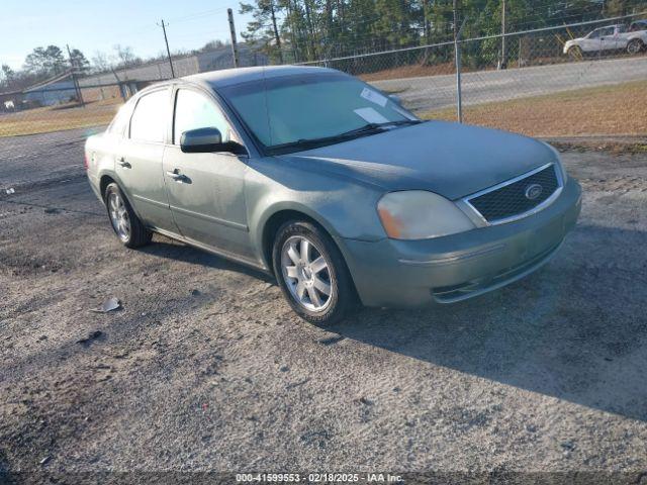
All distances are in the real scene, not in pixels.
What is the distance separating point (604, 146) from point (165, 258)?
6.17 metres

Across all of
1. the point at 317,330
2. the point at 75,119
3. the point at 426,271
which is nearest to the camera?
the point at 426,271

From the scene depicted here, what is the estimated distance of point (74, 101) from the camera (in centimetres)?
6078

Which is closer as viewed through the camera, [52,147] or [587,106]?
[587,106]

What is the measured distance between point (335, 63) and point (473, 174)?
23.4 meters

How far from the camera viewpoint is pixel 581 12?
27.7m

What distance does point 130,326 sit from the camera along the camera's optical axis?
4.14m

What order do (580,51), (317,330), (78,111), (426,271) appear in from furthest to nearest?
(78,111)
(580,51)
(317,330)
(426,271)

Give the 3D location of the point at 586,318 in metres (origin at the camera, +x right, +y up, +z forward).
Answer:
(1.59, -0.46, 3.44)

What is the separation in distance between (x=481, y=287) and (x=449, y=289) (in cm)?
21

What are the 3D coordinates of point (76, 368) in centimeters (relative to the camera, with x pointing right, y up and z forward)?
(-156, -79, 359)

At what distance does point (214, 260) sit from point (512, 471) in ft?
12.0

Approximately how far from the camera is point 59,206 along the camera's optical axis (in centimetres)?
859

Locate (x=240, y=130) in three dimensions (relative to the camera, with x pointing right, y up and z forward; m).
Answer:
(-0.60, 0.80, 4.07)

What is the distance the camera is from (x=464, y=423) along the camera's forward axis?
2.66 metres

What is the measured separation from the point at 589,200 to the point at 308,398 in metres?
4.10

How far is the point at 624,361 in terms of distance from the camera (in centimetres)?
298

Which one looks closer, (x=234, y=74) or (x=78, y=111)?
(x=234, y=74)

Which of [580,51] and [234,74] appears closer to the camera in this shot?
[234,74]

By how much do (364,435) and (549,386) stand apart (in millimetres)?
986

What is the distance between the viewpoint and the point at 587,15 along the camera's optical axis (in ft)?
91.3

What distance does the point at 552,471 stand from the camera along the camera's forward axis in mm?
2301

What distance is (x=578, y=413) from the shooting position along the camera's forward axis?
104 inches
